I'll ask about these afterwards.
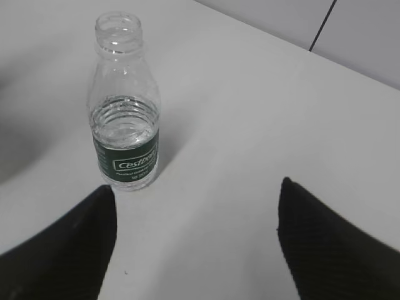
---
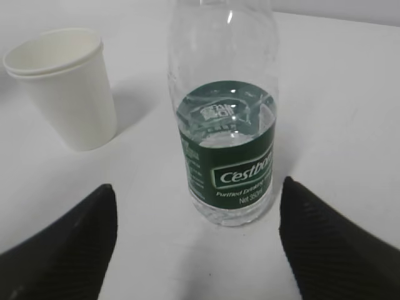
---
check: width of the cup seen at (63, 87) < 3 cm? no
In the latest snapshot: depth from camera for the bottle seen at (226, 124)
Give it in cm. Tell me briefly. The bottle seen at (226, 124) sits 14.5 cm from the camera.
